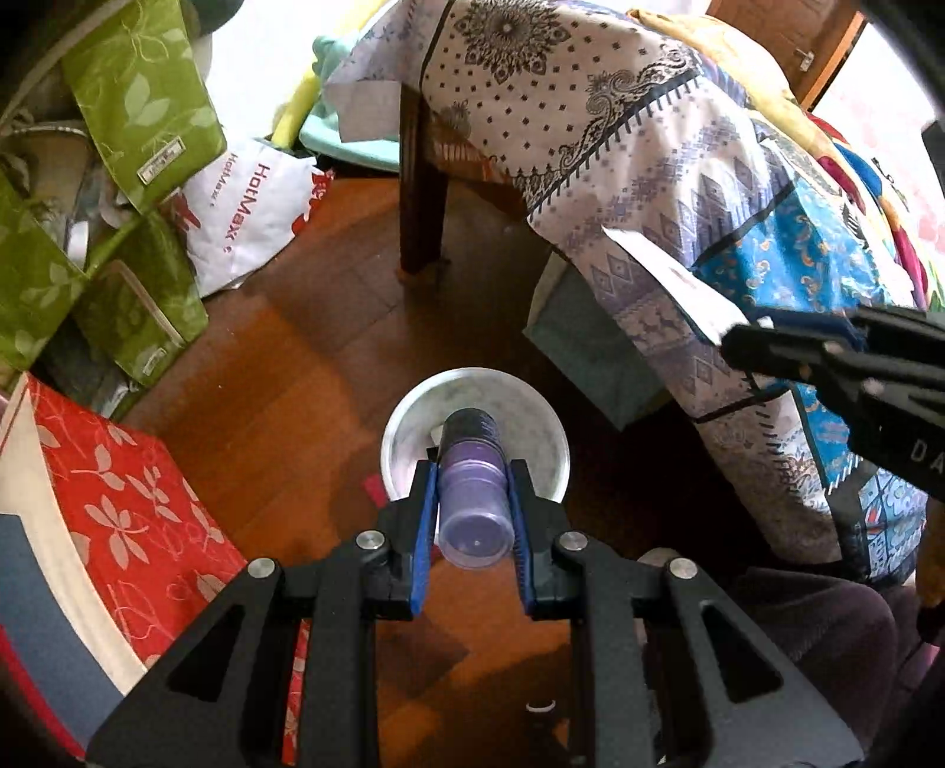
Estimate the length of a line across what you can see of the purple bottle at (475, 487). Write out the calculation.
Physical size ≈ 2.1 cm
Edge pixels: (438, 489), (507, 487)
Size in the image = √((507 − 438)² + (489 − 487)²) = 69 px
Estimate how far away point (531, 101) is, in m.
0.23
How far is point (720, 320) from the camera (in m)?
0.12
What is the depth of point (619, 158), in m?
0.19
